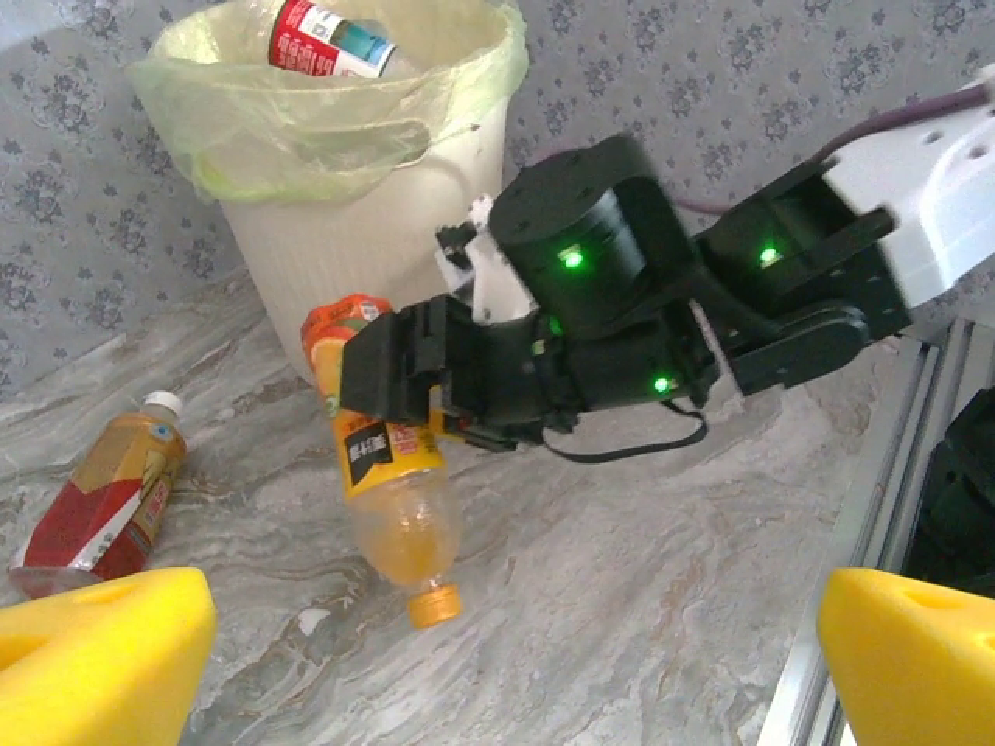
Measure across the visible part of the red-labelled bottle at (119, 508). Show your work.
True size ≈ 7.4 cm
Opposite edges: (71, 476), (157, 534)
Size in pixels = √((157 - 71)² + (534 - 476)²) = 104 px
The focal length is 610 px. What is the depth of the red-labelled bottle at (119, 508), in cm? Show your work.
Depth = focal length · true size / size in pixels = 610 · 7.4 / 104 = 43.4 cm
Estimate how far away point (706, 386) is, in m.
0.288
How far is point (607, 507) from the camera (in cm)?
50.5
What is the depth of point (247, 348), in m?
0.642
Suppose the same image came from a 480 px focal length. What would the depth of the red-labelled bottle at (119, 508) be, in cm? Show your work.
Depth = focal length · true size / size in pixels = 480 · 7.4 / 104 = 34.2 cm
